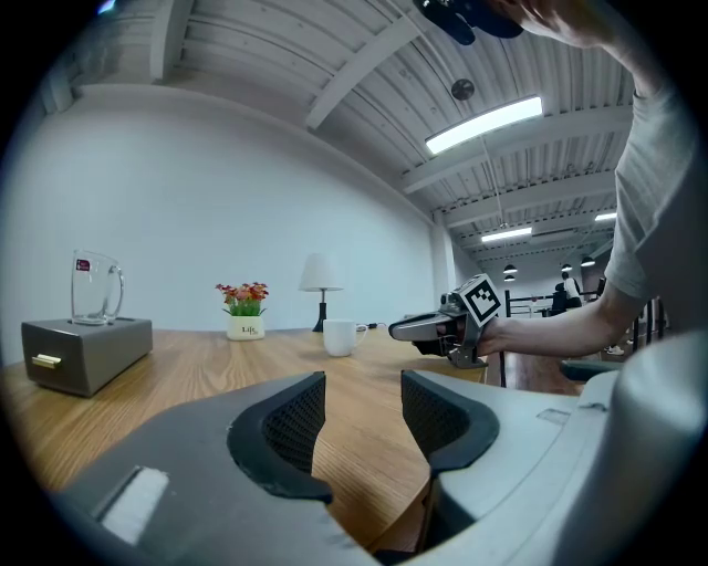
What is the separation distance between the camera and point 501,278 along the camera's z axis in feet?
13.048

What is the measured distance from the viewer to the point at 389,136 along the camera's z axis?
1698 millimetres

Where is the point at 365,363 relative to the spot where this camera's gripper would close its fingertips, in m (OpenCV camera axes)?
(0.011, 0.107, 0.208)

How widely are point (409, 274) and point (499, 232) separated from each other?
10.817 feet

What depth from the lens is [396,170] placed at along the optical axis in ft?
7.638

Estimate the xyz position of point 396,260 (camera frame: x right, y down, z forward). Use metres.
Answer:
(0.562, -0.333, 2.285)

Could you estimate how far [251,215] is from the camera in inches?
43.42

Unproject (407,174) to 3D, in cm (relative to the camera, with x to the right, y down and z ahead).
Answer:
(81.5, -175.7, 231.8)

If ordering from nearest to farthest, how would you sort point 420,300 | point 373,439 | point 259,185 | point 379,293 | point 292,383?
point 292,383
point 373,439
point 259,185
point 379,293
point 420,300

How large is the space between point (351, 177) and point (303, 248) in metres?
1.137

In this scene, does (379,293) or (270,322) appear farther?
(379,293)

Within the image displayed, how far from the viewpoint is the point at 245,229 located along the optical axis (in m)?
1.073

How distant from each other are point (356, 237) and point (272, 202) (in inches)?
36.41

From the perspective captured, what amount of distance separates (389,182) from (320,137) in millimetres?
1174

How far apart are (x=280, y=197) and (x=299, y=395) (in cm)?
155.5

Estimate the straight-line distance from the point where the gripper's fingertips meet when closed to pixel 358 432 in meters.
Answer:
0.082

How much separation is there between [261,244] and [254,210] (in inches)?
11.11

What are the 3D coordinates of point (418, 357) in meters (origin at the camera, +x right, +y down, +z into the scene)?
(0.138, 0.164, 0.341)

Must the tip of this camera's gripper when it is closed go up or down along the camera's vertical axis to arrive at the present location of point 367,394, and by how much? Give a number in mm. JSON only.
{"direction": "down", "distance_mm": 91}

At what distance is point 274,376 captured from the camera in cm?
23.3

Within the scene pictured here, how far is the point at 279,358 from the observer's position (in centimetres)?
32.6

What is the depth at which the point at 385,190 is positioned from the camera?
2.250 metres

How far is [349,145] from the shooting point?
67.10 inches

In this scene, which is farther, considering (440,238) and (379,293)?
(440,238)

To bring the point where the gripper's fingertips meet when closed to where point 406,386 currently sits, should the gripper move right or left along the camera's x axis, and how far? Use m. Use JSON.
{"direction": "right", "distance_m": 0.026}

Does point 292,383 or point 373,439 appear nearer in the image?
point 292,383

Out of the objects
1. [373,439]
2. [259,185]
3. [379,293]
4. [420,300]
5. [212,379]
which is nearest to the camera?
[373,439]
